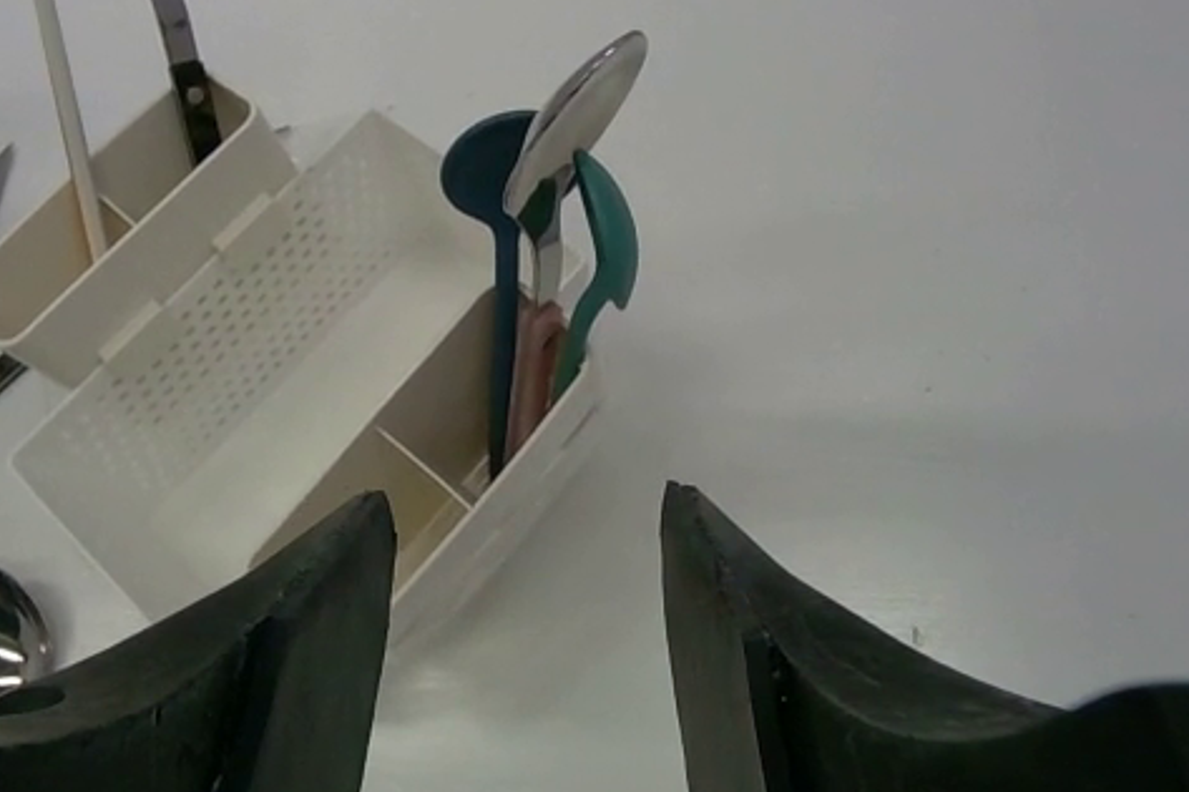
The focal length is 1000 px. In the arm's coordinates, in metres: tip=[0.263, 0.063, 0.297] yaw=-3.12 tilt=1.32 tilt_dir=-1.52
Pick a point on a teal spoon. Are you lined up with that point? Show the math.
Teal spoon: pixel (609, 209)
Spot straight below the gripper: (645, 720)
Error right in the picture: about 0.010 m, ignoring height (the point only appears left of the landing spot because of the viewpoint)
Error up in the picture: about 0.098 m
Picture right, in the arm's axes = (cos(yaw), sin(yaw)) = (cos(-3.12), sin(-3.12)) = (-1.000, -0.022)
Picture up, in the arm's axes = (-sin(yaw), cos(yaw)) = (0.022, -1.000)
Move = error right * picture right + error up * picture up = 0.010 * (-1.000, -0.022) + 0.098 * (0.022, -1.000) = (-0.008, -0.098) m
Target = tip + move = (0.263, 0.063) + (-0.008, -0.098) = (0.255, -0.035) m
Length of the move = sqrt((-0.008)^2 + (-0.098)^2) = 0.098 m
Lined up (within 0.02 m)? 0.098 >= 0.02, so no
